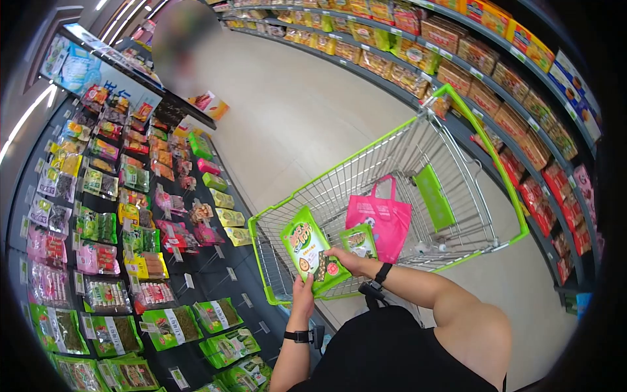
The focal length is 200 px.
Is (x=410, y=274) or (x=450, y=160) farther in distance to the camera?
(x=450, y=160)

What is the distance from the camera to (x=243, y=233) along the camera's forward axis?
1476 mm

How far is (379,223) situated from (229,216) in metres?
1.122

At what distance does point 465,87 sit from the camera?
824mm

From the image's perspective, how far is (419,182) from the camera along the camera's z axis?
0.808 meters

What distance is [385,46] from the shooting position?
3.460 feet

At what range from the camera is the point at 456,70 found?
2.632 ft

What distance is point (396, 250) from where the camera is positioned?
0.908 m

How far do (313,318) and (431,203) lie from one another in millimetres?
1073

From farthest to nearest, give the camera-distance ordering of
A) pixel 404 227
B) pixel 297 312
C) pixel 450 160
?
pixel 404 227 → pixel 450 160 → pixel 297 312

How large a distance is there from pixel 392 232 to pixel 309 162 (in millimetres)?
1160

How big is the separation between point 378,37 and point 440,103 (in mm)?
640

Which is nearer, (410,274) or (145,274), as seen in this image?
(410,274)

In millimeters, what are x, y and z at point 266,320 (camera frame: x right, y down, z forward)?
(-320, 901, 1213)

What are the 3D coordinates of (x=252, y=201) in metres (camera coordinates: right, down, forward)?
(-0.547, 0.052, 1.751)

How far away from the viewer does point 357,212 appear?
3.394 ft

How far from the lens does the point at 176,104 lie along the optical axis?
171.1cm

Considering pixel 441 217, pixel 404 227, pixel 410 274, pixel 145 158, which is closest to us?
pixel 410 274

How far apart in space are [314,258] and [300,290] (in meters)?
0.101

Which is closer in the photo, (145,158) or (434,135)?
(434,135)

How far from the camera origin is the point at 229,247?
1.530 meters

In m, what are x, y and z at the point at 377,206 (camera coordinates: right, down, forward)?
(0.331, 0.054, 1.013)

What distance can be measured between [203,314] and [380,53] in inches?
78.48
